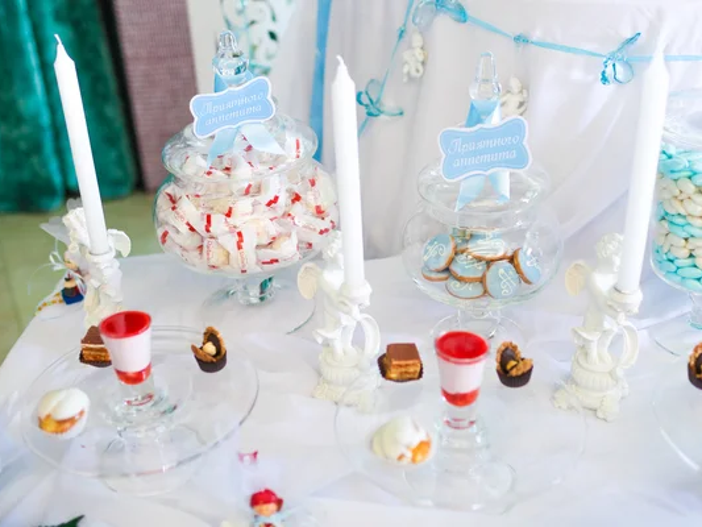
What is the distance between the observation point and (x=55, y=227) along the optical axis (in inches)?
47.3

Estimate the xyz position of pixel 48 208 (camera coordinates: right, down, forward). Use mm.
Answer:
(-1080, -195, 2729)

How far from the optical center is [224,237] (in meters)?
1.08

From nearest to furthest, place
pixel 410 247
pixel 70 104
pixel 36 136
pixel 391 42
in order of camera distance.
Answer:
pixel 70 104
pixel 410 247
pixel 391 42
pixel 36 136

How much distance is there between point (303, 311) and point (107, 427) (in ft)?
1.33

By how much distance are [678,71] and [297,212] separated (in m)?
0.58

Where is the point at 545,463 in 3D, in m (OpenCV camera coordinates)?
(0.22, 0.22, 0.86)

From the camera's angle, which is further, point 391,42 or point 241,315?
point 391,42

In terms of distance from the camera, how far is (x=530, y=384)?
994 millimetres

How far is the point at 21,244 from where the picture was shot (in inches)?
101

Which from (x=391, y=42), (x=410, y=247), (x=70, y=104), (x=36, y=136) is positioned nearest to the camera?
(x=70, y=104)

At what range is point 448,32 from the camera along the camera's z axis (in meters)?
1.29

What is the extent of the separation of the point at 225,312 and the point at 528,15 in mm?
650

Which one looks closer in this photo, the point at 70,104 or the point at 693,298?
the point at 70,104

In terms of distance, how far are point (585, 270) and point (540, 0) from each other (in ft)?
1.39

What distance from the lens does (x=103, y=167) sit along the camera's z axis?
8.96 feet

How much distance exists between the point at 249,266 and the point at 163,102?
5.64 ft

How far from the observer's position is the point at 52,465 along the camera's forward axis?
2.85ft

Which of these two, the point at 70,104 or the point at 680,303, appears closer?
the point at 70,104

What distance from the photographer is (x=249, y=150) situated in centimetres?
112

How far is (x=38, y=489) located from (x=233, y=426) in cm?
24

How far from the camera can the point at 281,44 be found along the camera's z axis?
5.83 feet

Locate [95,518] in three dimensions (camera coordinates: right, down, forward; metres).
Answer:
(-0.28, 0.28, 0.85)
